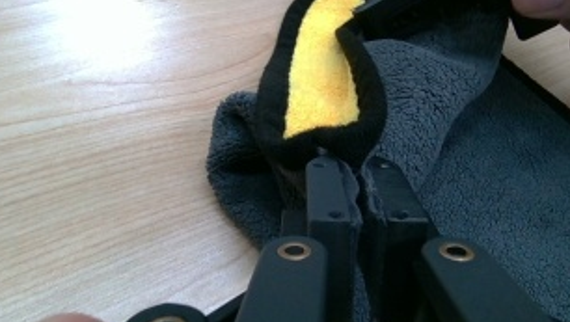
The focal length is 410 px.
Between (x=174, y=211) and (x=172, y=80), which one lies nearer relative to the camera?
(x=174, y=211)

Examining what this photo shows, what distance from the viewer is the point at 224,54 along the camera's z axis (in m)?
0.199

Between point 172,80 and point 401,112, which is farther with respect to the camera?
point 172,80

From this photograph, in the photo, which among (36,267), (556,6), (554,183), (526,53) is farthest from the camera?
(526,53)

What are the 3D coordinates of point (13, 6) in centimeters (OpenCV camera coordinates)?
(-12.0, -6.9, 19.1)

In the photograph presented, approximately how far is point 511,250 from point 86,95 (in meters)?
0.185

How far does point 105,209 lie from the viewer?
14.2cm

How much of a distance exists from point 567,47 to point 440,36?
0.146 m

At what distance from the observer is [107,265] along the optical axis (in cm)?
13.1

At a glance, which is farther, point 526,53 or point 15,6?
point 526,53

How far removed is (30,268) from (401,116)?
0.136 meters

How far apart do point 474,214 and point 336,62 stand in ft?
0.300

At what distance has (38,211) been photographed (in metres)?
0.137

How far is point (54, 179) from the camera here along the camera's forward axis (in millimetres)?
145

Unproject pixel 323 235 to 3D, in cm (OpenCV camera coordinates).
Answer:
(0.8, 1.5, 7.9)

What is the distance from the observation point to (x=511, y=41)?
263 millimetres

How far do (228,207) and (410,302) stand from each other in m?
0.081

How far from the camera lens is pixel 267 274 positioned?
67 mm

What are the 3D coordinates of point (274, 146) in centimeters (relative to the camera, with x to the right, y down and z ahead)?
(-0.3, -0.4, 12.7)

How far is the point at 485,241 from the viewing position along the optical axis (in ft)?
0.528

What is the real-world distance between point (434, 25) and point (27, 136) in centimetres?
18.4

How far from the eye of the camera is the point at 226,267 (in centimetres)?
13.7

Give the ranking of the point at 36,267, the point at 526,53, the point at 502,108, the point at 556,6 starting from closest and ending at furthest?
the point at 36,267, the point at 556,6, the point at 502,108, the point at 526,53
